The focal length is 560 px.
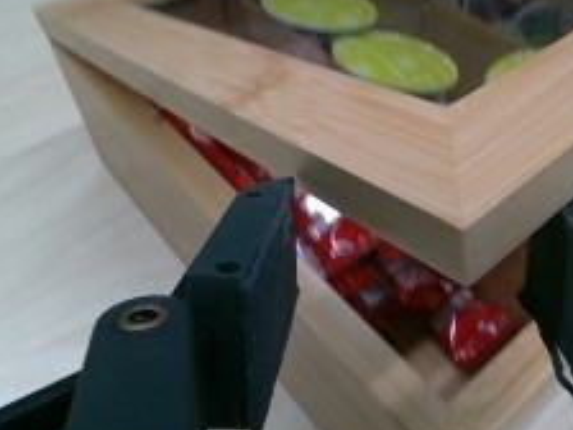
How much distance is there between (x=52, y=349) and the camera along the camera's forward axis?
0.23m

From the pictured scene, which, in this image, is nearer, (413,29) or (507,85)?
(507,85)

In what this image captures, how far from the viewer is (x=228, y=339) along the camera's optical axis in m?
0.07

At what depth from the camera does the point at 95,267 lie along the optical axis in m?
0.26

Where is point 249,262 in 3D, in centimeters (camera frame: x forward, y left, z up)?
(7.6, 0.5, -0.6)

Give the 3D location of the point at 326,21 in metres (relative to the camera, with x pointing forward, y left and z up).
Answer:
(0.239, -0.018, 0.084)

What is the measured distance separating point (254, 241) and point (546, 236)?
0.05 m

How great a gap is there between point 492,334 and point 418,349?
0.03 m

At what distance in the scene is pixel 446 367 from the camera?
0.652 ft

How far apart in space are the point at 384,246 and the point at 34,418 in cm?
13.6

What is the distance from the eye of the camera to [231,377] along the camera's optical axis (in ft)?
0.25

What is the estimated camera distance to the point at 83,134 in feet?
1.05

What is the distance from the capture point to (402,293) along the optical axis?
0.626ft

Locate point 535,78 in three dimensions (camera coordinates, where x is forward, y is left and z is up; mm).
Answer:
(102, -49, 27)

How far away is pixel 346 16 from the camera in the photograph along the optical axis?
0.24m

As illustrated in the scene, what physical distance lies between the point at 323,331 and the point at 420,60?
129 mm

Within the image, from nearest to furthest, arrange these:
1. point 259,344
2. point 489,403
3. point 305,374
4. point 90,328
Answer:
point 259,344 → point 489,403 → point 305,374 → point 90,328

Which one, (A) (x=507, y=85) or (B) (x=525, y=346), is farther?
(B) (x=525, y=346)

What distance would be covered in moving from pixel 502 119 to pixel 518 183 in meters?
0.02

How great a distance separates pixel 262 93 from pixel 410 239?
59mm

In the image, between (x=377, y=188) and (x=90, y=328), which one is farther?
(x=90, y=328)

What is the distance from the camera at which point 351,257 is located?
0.18 metres

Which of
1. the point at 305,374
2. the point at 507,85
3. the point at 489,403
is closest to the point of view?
the point at 507,85
